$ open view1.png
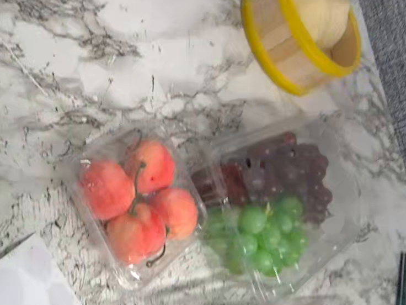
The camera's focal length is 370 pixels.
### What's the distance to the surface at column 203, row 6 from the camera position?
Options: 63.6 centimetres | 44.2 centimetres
44.2 centimetres

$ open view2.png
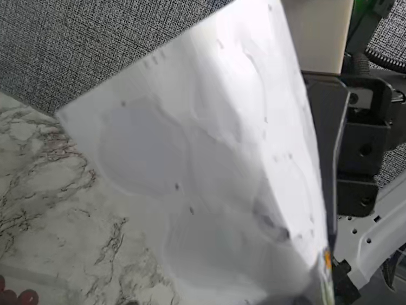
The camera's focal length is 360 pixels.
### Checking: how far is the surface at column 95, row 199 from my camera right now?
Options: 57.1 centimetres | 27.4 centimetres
57.1 centimetres

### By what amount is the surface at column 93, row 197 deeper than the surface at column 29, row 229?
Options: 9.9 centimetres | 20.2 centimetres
9.9 centimetres

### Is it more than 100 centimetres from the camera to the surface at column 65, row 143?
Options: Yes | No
No

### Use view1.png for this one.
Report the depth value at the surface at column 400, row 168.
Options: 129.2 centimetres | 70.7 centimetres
70.7 centimetres

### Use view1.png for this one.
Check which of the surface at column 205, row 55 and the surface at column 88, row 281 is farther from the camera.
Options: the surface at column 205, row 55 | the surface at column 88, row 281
the surface at column 205, row 55

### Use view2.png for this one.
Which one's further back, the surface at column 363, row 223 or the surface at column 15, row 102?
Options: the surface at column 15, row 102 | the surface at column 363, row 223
the surface at column 15, row 102

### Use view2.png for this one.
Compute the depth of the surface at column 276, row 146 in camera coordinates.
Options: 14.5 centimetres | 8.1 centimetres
8.1 centimetres

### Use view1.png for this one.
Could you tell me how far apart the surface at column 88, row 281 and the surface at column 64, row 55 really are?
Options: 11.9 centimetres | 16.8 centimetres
16.8 centimetres

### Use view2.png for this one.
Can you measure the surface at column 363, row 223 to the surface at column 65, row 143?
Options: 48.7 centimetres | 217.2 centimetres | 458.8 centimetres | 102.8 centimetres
48.7 centimetres

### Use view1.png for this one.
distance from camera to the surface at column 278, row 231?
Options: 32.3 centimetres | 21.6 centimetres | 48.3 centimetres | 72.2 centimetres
32.3 centimetres

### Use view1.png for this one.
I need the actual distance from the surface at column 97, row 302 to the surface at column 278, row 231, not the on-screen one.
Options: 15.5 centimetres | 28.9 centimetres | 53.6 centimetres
15.5 centimetres

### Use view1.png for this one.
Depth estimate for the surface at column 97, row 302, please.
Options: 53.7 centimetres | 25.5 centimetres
25.5 centimetres

